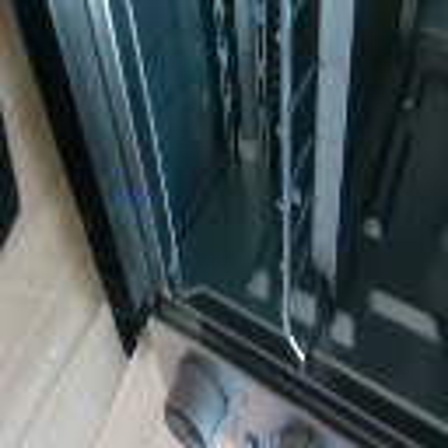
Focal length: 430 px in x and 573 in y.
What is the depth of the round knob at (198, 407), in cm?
23.3
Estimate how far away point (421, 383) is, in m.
0.197
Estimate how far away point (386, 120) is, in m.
0.280
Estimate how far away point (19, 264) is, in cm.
18.0
